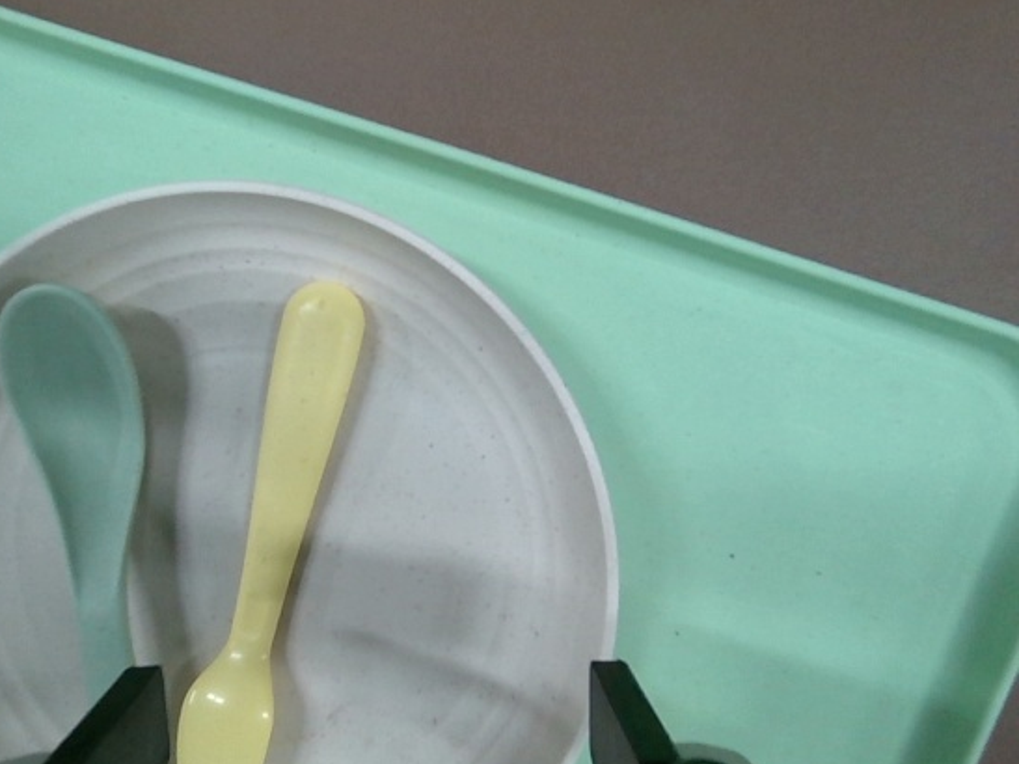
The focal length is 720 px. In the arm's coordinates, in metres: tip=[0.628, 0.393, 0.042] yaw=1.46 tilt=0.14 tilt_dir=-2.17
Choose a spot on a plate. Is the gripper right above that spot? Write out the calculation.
Plate: pixel (449, 615)
Spot straight below the gripper: (402, 630)
Gap right in the image: about 0.014 m
Gap up in the image: about 0.005 m
Image right, in the arm's axes = (cos(yaw), sin(yaw)) = (cos(1.46), sin(1.46)) = (0.111, 0.994)
Image up, in the arm's axes = (-sin(yaw), cos(yaw)) = (-0.994, 0.111)
Move = gap right * image right + gap up * image up = 0.014 * (0.111, 0.994) + 0.005 * (-0.994, 0.111) = (-0.003, 0.014) m
Goal = tip + move = (0.628, 0.393) + (-0.003, 0.014) = (0.625, 0.407) m
Length of the move = sqrt((-0.003)^2 + 0.014^2) = 0.014 m
Lined up (within 0.02 m)? 0.014 < 0.02, so yes
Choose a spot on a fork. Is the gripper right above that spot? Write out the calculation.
Fork: pixel (226, 722)
Spot straight below the gripper: (402, 630)
Gap right in the image: about -0.047 m
Gap up in the image: about -0.024 m
Image right, in the arm's axes = (cos(yaw), sin(yaw)) = (cos(1.46), sin(1.46)) = (0.111, 0.994)
Image up, in the arm's axes = (-sin(yaw), cos(yaw)) = (-0.994, 0.111)
Move = gap right * image right + gap up * image up = -0.047 * (0.111, 0.994) + (-0.024) * (-0.994, 0.111) = (0.019, -0.049) m
Goal = tip + move = (0.628, 0.393) + (0.019, -0.049) = (0.647, 0.344) m
Length of the move = sqrt(0.019^2 + (-0.049)^2) = 0.053 m
Lined up (within 0.02 m)? 0.053 >= 0.02, so no
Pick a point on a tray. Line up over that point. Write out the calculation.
Tray: pixel (801, 423)
Spot straight below the gripper: (402, 630)
Gap right in the image: about 0.105 m
Gap up in the image: about 0.056 m
Image right, in the arm's axes = (cos(yaw), sin(yaw)) = (cos(1.46), sin(1.46)) = (0.111, 0.994)
Image up, in the arm's axes = (-sin(yaw), cos(yaw)) = (-0.994, 0.111)
Move = gap right * image right + gap up * image up = 0.105 * (0.111, 0.994) + 0.056 * (-0.994, 0.111) = (-0.044, 0.111) m
Goal = tip + move = (0.628, 0.393) + (-0.044, 0.111) = (0.584, 0.504) m
Length of the move = sqrt((-0.044)^2 + 0.111^2) = 0.119 m
Lined up before the move (within 0.02 m)? 0.119 >= 0.02, so no
